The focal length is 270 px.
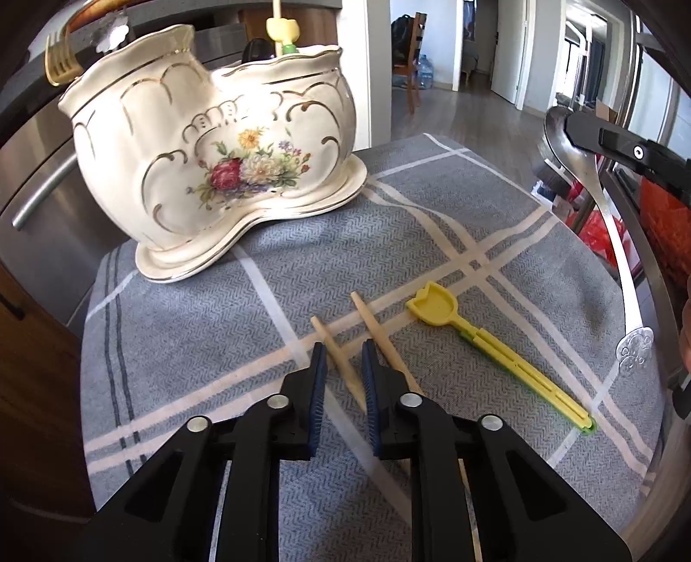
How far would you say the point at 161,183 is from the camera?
0.10 metres

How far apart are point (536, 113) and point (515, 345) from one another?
3716mm

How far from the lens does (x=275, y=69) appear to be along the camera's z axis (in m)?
0.09

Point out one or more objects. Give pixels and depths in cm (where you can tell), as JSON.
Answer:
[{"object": "desk", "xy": [497, 241], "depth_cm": 16.5}, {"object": "spoon", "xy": [581, 173]}]

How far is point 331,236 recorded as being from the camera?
0.17 m

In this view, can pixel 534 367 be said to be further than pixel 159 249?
No

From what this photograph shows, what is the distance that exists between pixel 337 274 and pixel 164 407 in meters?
0.13

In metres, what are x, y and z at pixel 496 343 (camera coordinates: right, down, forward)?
(0.077, 0.030, 0.118)

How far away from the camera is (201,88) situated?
8.9 centimetres

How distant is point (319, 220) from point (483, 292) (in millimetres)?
115

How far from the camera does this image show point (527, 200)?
0.20m

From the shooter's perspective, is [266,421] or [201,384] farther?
[201,384]

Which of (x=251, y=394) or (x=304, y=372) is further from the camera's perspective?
(x=251, y=394)

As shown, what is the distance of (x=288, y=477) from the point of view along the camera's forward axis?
3.69 inches

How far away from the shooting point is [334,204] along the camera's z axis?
16.6 cm

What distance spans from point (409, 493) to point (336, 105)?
0.19 m

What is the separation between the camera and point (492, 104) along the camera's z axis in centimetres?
212.4

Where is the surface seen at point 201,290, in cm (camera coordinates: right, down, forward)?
(-9.2, 0.3, 15.2)
